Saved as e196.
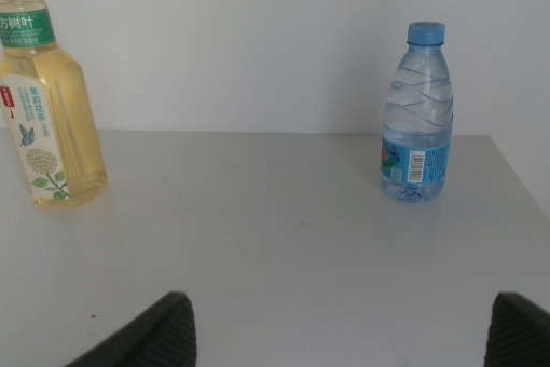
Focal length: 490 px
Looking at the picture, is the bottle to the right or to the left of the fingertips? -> left
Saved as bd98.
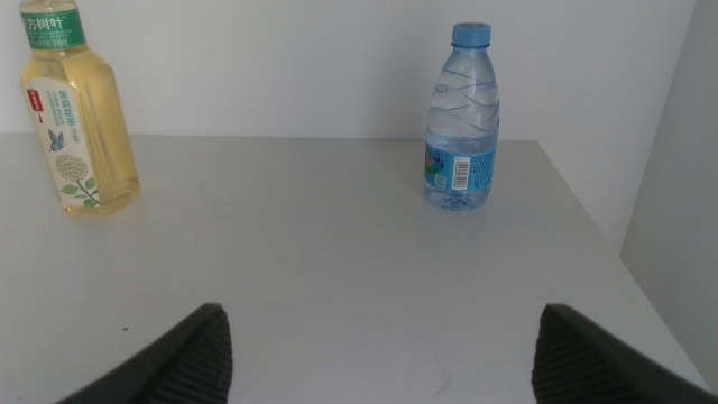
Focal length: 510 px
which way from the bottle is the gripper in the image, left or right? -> right
